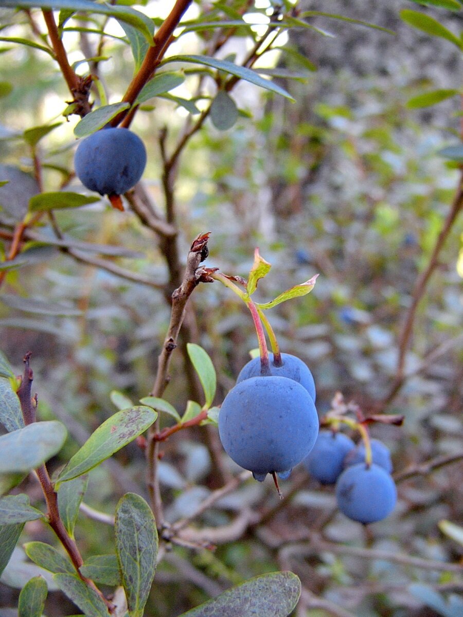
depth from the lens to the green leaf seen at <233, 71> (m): 0.071
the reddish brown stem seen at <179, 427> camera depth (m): 0.080
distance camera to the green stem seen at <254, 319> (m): 0.067
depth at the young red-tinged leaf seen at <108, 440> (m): 0.066
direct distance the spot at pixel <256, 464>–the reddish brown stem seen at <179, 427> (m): 0.016
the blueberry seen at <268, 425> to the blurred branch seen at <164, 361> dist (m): 0.015
